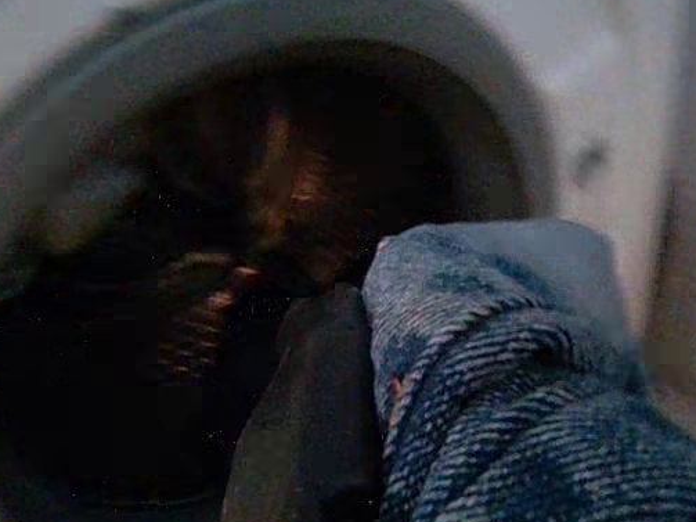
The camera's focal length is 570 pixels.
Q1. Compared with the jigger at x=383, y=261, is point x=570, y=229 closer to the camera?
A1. I can't tell, because I don't see any jigger.

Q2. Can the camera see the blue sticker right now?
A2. No.

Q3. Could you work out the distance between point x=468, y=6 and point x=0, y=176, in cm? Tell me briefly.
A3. Straight line: 19.5 cm.

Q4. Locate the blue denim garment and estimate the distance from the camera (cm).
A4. x=514, y=428, 5.5 cm

